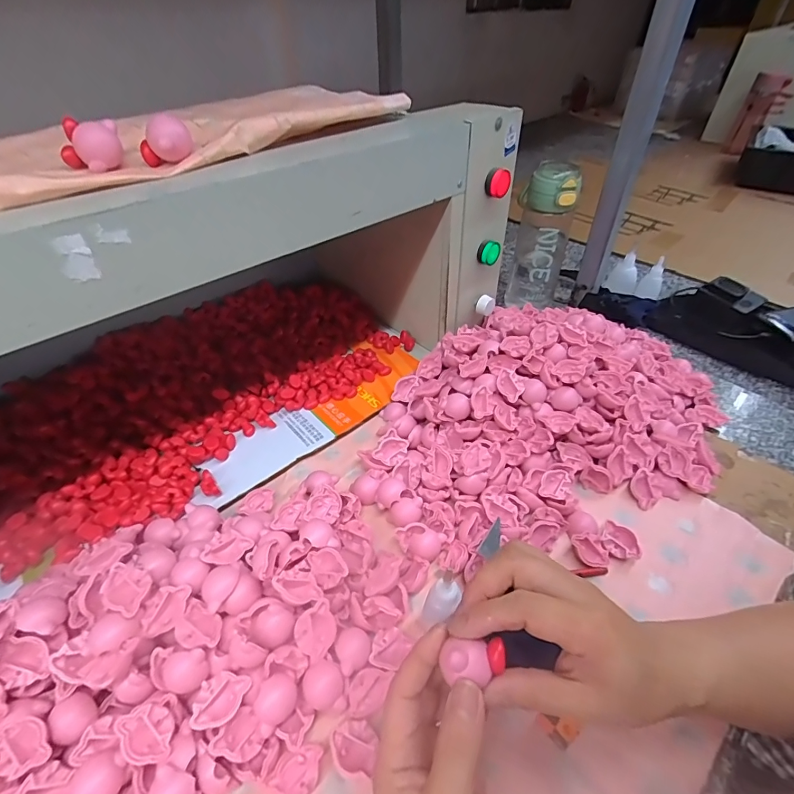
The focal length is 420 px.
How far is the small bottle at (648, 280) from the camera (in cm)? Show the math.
Opposite edges: (661, 256), (648, 299)
Actual span ~ 7.2 cm
Span in pixels = sqrt((661 - 648)**2 + (299 - 256)**2) = 45 px
Distance from the camera = focal length * actual span / span in pixels = 420 * 7.2 / 45 = 67.2 cm
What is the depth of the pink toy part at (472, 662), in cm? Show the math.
Opposite edges: (438, 662), (505, 662)
Actual span ~ 3.6 cm
Span in pixels = 505 - 438 = 67 px
Distance from the camera = focal length * actual span / span in pixels = 420 * 3.6 / 67 = 22.6 cm
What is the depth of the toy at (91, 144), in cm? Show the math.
Opposite edges: (60, 151), (123, 150)
Actual span ~ 4.3 cm
Span in pixels = sqrt((123 - 60)**2 + (151 - 150)**2) = 63 px
Distance from the camera = focal length * actual span / span in pixels = 420 * 4.3 / 63 = 28.7 cm
